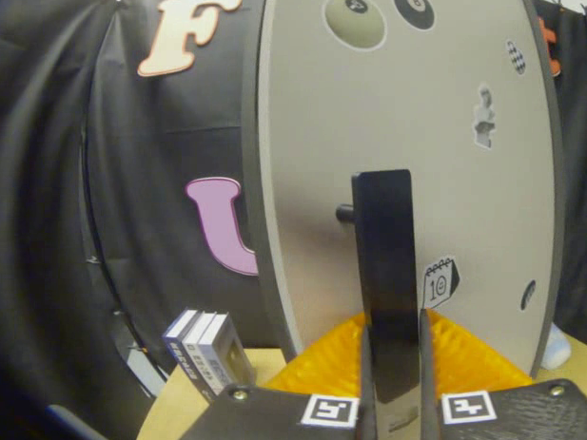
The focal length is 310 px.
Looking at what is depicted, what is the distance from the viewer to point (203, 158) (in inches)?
20.75

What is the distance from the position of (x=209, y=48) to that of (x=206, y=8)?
12.6 cm

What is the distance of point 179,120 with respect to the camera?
517 millimetres

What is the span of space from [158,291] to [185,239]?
14.4 centimetres

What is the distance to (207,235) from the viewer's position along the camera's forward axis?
1.795 feet

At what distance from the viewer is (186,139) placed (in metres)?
0.522

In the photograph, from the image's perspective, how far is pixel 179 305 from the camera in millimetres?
573

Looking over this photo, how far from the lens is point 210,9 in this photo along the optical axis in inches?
19.14

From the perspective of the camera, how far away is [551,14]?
55.7 cm

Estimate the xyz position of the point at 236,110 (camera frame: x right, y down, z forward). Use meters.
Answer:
(-0.111, -0.210, 0.513)

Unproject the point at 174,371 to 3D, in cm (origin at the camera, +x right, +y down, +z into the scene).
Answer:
(-31.8, 39.8, 61.7)

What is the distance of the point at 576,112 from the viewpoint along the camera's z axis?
0.620 metres

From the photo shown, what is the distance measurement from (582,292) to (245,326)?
1.156 metres

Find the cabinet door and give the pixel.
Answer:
(403,123)

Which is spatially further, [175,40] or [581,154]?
[581,154]

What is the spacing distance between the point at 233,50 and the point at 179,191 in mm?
303
